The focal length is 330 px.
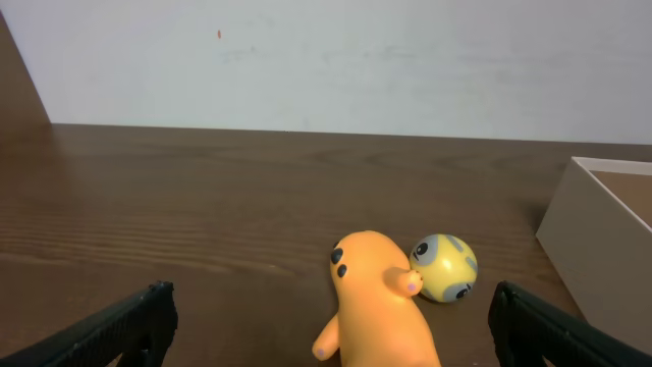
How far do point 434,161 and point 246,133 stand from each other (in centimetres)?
33.2

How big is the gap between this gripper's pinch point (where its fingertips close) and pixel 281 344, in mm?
191

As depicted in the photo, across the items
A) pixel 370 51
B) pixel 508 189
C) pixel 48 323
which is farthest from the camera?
pixel 370 51

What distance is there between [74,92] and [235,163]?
1.152ft

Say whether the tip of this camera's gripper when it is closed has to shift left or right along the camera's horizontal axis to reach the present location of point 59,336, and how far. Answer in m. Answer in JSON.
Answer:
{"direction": "left", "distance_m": 0.051}

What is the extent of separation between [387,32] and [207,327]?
47.7 cm

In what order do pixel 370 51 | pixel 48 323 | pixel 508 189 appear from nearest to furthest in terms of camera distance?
1. pixel 48 323
2. pixel 508 189
3. pixel 370 51

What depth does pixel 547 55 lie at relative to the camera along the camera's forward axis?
53.1 cm

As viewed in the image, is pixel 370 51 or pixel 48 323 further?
pixel 370 51

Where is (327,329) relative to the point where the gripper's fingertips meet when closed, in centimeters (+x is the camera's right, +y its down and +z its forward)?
(0.1, 7.4, 14.9)

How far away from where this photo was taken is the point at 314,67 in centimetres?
55.3

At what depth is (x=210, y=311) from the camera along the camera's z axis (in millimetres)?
281

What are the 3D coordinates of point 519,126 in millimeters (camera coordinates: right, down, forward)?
(348, -105, 599)

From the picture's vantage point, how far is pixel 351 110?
591 millimetres

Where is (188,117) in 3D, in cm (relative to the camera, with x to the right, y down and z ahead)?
(-25.6, -12.3, 60.7)

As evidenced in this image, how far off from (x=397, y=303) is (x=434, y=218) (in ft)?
0.676

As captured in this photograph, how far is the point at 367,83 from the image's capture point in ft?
1.850

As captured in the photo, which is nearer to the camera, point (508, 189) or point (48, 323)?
point (48, 323)

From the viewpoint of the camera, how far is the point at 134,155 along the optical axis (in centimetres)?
51.4

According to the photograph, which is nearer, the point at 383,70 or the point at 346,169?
the point at 346,169

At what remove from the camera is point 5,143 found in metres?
0.540

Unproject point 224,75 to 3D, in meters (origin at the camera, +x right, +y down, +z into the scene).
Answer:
(-0.177, -0.185, 0.563)

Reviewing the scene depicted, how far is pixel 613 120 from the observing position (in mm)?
589

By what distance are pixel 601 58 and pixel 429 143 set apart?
0.986 ft

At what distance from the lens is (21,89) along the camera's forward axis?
0.561m

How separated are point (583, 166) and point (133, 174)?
1.758 ft

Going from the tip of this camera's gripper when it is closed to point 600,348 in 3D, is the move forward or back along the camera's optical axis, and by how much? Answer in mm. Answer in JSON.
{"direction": "back", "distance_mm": 34}
